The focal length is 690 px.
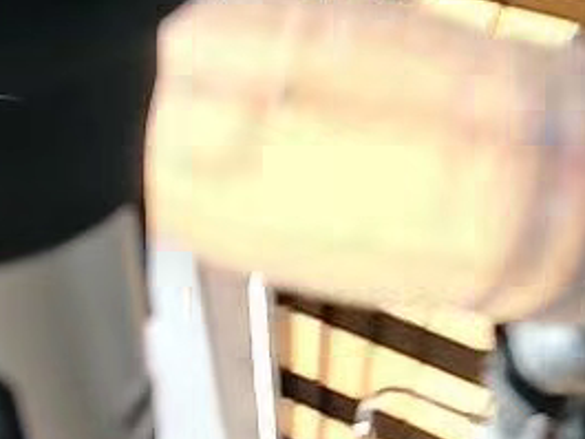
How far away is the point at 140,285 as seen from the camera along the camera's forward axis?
0.083 m

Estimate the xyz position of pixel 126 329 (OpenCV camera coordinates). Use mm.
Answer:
(-19, 12, 82)

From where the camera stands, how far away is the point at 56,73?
0.060m

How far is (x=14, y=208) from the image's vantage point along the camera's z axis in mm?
66

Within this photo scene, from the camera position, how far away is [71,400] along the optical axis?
0.080 metres

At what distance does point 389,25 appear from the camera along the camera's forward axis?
149 millimetres

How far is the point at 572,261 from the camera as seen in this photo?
0.139 meters

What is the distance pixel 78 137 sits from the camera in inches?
2.56

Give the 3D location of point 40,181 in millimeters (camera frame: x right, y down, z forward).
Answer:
(-23, -4, 65)

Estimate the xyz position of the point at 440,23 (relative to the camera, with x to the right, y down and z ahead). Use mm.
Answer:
(33, -43, 150)

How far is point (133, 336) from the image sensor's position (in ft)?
0.275

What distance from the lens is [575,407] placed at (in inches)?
8.85
